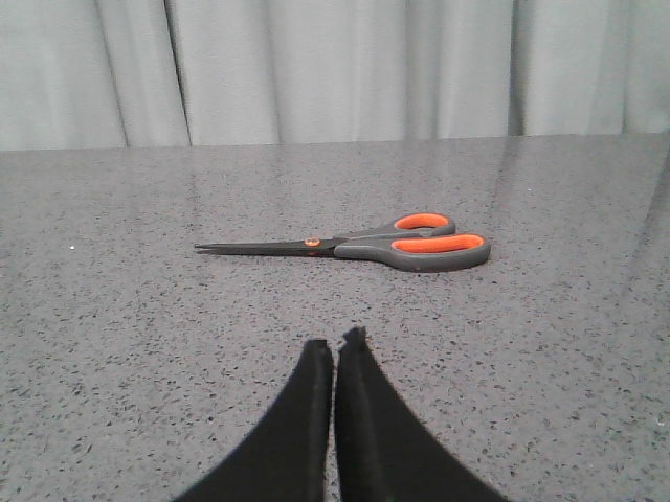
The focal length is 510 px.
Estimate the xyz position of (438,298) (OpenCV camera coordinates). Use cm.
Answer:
(6.1, 4.1, 30.7)

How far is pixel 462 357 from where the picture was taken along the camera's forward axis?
25.6 cm

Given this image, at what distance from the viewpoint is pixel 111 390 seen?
0.236m

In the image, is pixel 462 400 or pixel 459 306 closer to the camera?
pixel 462 400

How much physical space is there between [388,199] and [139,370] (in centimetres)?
27.0

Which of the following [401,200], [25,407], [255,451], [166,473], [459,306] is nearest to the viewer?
[255,451]

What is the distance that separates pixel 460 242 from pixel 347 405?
0.269 m

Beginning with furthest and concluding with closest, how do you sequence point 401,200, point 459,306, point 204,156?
point 204,156 > point 401,200 > point 459,306

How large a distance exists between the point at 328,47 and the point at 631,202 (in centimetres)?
35.7

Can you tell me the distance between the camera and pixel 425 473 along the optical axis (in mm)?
67

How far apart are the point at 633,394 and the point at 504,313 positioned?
0.076 metres

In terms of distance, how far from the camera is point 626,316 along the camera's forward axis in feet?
0.948

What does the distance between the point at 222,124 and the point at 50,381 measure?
1.351 feet

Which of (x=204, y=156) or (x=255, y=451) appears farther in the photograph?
(x=204, y=156)

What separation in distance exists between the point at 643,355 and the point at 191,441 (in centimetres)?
21.7

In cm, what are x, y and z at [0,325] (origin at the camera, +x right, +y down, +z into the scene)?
(-18.3, 5.2, 28.4)

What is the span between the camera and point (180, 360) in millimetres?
255

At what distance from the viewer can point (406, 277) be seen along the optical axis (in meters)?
0.329

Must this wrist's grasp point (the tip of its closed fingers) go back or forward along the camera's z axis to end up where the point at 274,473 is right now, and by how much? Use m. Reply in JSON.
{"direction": "back", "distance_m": 0.050}

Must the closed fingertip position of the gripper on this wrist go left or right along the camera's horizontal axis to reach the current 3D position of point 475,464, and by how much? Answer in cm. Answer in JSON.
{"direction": "right", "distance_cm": 5.4}

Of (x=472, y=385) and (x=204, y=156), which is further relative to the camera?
(x=204, y=156)

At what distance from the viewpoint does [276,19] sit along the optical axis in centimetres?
59.6

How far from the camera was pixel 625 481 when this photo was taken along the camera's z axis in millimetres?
191

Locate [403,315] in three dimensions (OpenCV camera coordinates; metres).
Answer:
(0.038, 0.048, 0.290)

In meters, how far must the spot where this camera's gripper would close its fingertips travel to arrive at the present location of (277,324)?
0.170

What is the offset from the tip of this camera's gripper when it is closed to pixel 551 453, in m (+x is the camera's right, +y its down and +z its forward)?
(0.084, 0.054, 0.087)

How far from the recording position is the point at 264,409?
224 millimetres
